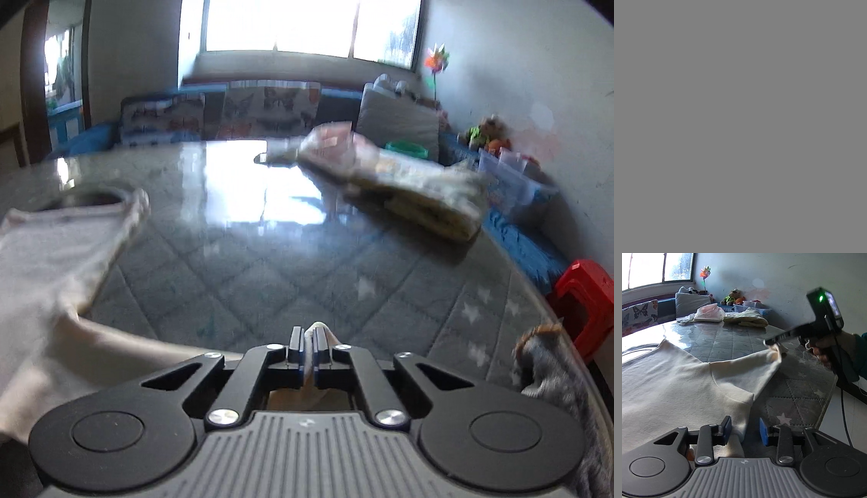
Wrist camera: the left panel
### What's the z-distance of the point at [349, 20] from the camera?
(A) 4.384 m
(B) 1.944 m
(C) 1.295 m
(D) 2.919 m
(B) 1.944 m

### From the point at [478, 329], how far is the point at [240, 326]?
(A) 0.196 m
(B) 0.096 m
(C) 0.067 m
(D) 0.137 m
(A) 0.196 m

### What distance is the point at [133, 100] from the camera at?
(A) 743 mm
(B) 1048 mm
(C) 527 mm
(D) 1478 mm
(D) 1478 mm

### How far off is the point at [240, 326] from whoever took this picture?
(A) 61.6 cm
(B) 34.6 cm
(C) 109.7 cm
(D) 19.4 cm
(D) 19.4 cm

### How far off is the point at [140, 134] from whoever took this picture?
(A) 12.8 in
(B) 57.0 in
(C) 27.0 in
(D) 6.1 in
(B) 57.0 in

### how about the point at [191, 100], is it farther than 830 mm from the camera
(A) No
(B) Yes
(B) Yes

